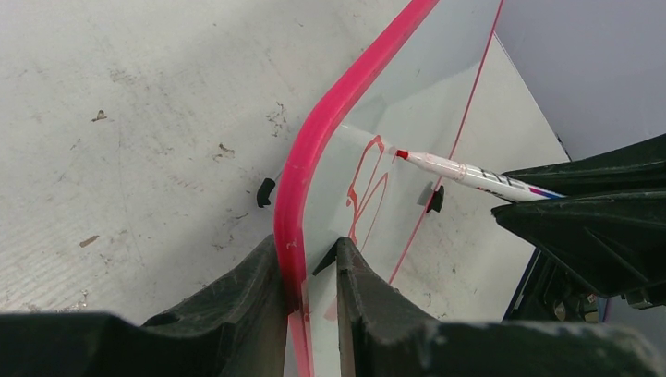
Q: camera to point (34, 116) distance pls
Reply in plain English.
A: Along the camera's viewing axis, point (34, 116) is 261 mm out.
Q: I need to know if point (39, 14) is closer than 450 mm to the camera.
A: yes
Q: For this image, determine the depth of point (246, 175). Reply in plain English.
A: Judging by eye, point (246, 175) is 341 mm from the camera.
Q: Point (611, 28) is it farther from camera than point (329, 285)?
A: yes
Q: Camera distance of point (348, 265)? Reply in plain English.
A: Looking through the camera, point (348, 265) is about 109 mm away.
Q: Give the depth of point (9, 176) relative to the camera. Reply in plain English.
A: Seen from the camera, point (9, 176) lies at a depth of 243 mm.
